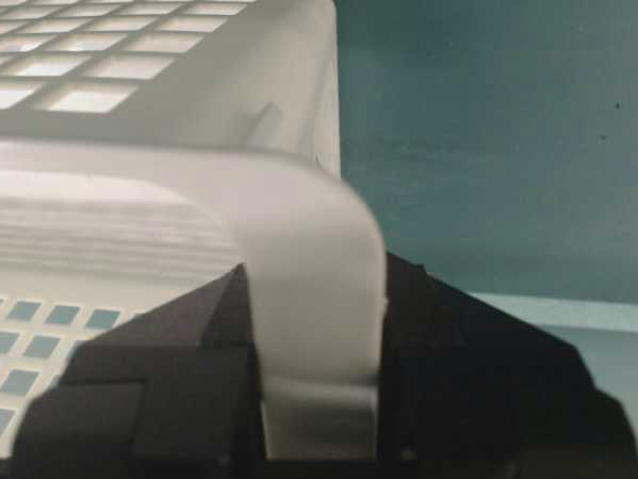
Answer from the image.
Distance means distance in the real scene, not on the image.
Prompt: dist point (361, 182) to point (440, 223)?
Response: The distance is about 29 mm.

Prompt: Pick the nearer of point (606, 182) and point (59, 415).
Response: The closer one is point (59, 415).

Prompt: What's the length of the vector from point (598, 352) to point (606, 182)?
Response: Looks like 70 mm.

